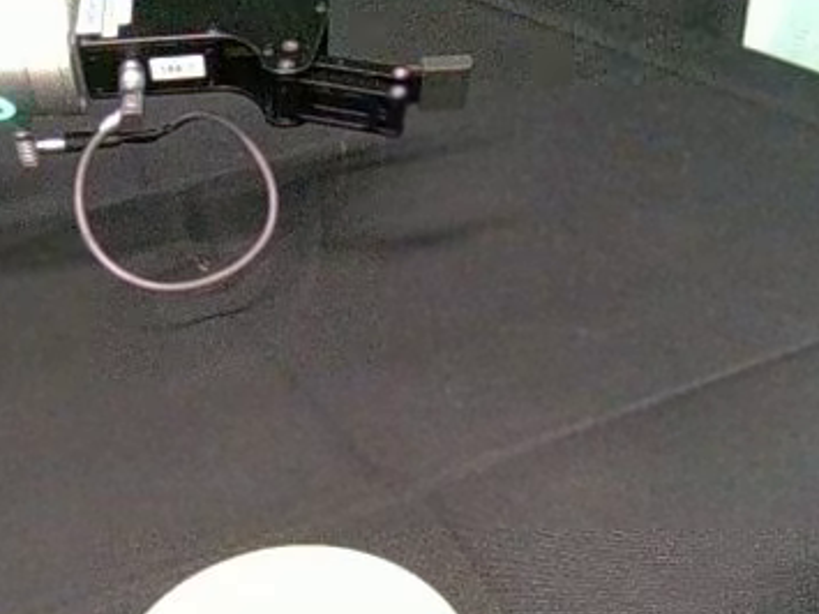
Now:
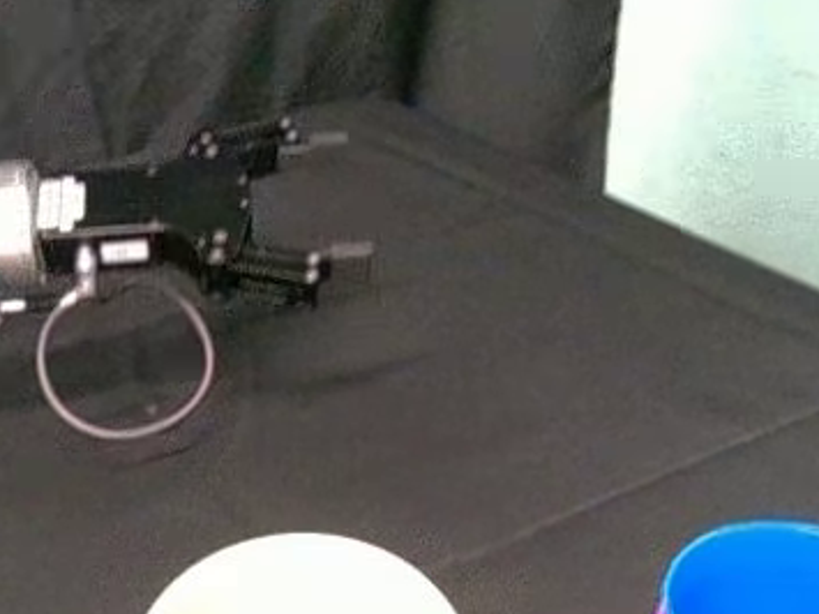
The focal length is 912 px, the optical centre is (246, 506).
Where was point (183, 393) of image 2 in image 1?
[242, 248]
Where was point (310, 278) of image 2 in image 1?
[396, 93]
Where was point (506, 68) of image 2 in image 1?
out of view
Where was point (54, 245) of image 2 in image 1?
[95, 58]
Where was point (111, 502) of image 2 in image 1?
[156, 364]
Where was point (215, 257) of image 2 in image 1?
[284, 68]
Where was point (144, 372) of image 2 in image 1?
[198, 231]
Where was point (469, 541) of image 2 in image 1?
[575, 412]
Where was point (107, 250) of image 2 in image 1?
[157, 65]
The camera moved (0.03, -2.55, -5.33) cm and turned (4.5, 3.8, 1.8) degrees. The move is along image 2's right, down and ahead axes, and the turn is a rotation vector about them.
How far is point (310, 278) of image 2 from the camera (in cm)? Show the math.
In image 1: (396, 93)
Lens distortion: small
With the camera's turn undone = (396, 93) rotated by (-4.5, -3.8, -1.8) degrees = (319, 176)
Disparity in y = 176 − 278 = -102 px
Pixels from centre = 176 − 506 = -330 px
Depth = (focal length × move down − pixels from centre × move ahead) / disparity = (912 × (-2.55) − (-330) × (-5.33)) / (-102) = (-2325.6 − 1758.9) / (-102) = -4084.5 / (-102) = 40.0 cm
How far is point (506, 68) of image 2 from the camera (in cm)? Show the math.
In image 1: out of view, so can't triangulate
Estimated depth ≈ 85.2 cm
